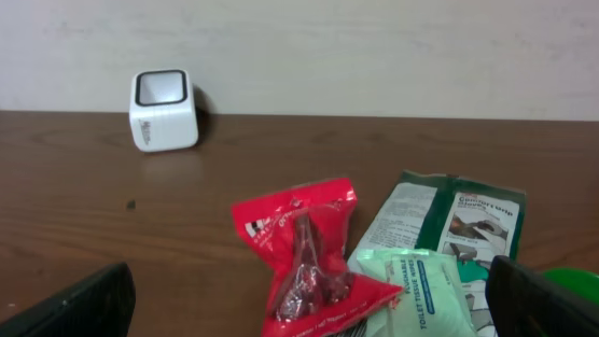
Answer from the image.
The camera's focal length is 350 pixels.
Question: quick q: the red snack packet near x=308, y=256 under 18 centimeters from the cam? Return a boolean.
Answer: false

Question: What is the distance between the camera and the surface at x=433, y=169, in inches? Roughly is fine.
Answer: 18 inches

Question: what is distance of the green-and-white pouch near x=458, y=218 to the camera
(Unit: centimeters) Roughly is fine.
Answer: 33 centimeters

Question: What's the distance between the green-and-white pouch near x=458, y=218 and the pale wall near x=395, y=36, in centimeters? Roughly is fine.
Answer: 32 centimeters

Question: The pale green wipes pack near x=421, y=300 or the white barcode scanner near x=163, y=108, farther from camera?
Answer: the white barcode scanner

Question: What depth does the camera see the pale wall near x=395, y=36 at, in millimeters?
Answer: 530 millimeters

